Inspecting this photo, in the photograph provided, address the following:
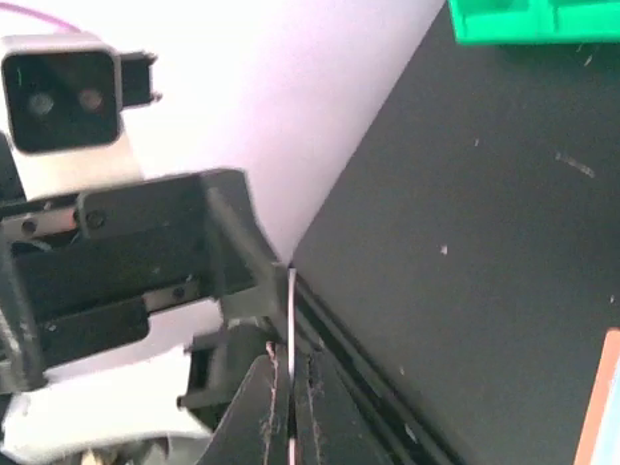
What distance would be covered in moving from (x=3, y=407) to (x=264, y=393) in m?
0.488

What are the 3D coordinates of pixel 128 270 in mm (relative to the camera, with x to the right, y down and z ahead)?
(-79, 16, 223)

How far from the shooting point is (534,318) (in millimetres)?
387

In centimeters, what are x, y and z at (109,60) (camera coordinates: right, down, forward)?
(-7.6, -6.6, 19.0)

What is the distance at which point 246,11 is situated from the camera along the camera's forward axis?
641mm

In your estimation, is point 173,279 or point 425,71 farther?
point 425,71

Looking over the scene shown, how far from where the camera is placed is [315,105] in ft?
2.352

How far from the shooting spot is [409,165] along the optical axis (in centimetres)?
58.4

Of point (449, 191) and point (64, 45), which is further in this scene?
point (449, 191)

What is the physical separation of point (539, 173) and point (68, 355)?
37.9 centimetres

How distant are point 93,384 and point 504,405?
335 millimetres

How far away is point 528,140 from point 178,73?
41.5 centimetres

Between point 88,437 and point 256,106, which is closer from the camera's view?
point 88,437

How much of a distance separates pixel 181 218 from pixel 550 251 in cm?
29.2

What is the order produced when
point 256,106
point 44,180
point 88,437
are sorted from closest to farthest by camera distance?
point 44,180, point 88,437, point 256,106

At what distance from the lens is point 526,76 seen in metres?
0.495

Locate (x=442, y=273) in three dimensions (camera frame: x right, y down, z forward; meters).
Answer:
(0.118, 0.036, 0.477)

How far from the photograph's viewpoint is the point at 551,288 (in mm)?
385

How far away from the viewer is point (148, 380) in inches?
17.26

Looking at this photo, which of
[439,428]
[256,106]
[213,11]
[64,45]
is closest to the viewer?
[64,45]

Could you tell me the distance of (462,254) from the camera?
18.40 inches

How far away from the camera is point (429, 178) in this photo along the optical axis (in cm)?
54.9
